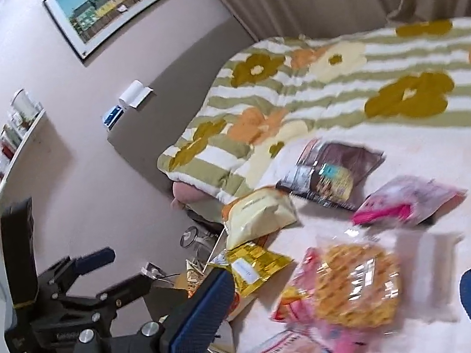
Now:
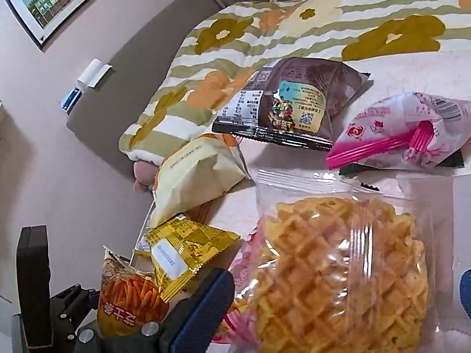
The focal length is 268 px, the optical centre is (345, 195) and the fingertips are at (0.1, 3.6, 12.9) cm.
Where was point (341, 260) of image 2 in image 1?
[357, 274]
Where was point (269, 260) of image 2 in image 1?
[325, 273]
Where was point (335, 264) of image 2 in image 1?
[354, 276]
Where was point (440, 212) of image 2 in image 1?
[410, 254]
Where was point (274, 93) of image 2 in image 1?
[320, 170]
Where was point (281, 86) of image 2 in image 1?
[325, 167]
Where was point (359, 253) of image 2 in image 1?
[366, 272]
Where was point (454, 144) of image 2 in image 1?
[426, 214]
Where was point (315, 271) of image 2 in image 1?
[345, 278]
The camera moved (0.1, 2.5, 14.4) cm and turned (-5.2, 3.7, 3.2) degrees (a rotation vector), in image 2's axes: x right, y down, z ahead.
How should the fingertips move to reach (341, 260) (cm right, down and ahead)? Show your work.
Match in image 1: (357, 274)
Lens distortion: too large to triangulate
Depth ≈ 11.0 cm
Right of the camera = (x - centre x) × depth / focal length = (341 - 345) × 11.0 / 268 = -0.2 cm
Down from the camera = (y - centre y) × depth / focal length = (260 - 195) × 11.0 / 268 = 2.7 cm
Offset = (right, down, depth) - fingertips = (-0.2, 2.7, 11.0) - (0.1, 3.6, 12.9) = (-0.3, -0.9, -1.9) cm
Between the fingers? maybe
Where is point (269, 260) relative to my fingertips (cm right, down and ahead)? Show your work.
Match in image 1: (325, 273)
Lens distortion: small
Without the rotation = (325, 273) rotated by (5.2, -3.7, -3.2) degrees = (312, 249)
Shift in x = 312 - 269 = 43 px
Pixels from centre = 312 - 345 = -33 px
Depth = (focal length × move right - pixels from centre × move ahead) / shift = (268 × 0.1 - (-33) × 14.4) / 43 = (26.8 - (-475.2)) / 43 = 502 / 43 = 11.7 cm
Right of the camera ≈ -3.5 cm
Down from the camera ≈ 3.0 cm
Offset = (right, down, depth) - fingertips = (-3.5, 3.0, 11.7) - (0.1, 3.6, 12.9) = (-3.6, -0.6, -1.2) cm
Between the fingers? maybe
